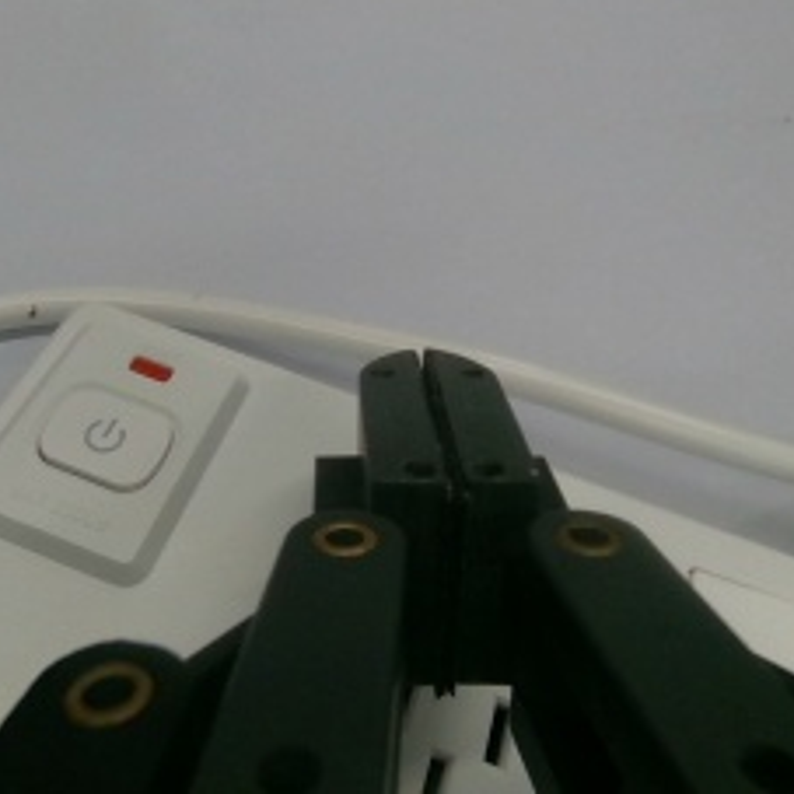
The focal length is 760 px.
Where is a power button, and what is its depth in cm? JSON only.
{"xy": [110, 435], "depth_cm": 11.1}
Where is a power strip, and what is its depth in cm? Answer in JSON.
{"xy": [92, 533], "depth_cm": 10.2}
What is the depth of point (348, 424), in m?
0.120
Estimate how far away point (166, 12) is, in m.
0.227
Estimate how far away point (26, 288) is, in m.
0.160
